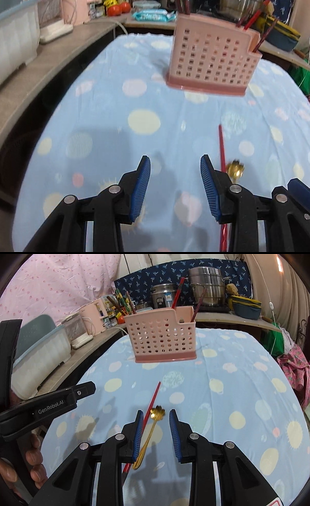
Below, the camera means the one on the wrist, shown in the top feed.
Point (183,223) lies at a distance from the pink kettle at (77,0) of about 777 millimeters.
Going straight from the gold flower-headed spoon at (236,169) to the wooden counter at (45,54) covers 535 millimeters.
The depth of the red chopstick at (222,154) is 220 millimeters.
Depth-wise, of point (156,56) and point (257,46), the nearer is point (257,46).
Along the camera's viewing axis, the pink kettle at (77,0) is 439 millimeters out.
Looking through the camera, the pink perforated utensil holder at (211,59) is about 259 millimeters away.
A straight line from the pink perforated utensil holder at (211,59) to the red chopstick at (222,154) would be 172 millimeters long.
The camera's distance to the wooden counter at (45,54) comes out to 345 millimeters.
